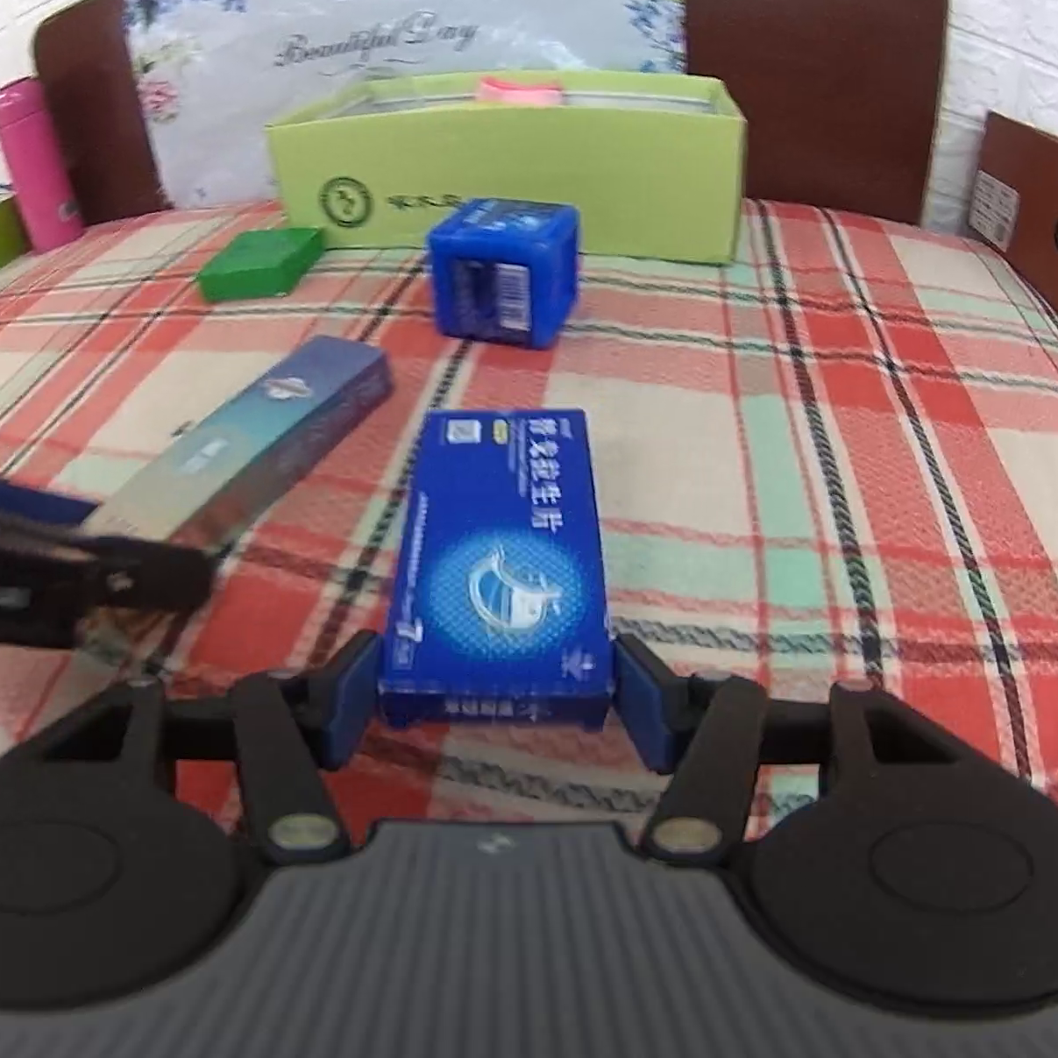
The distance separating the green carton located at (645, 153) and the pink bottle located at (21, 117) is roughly 588 millimetres.
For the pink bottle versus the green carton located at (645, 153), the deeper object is the pink bottle.
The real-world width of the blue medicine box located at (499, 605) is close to 48 millimetres.
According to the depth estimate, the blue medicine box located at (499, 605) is 144 millimetres from the camera.
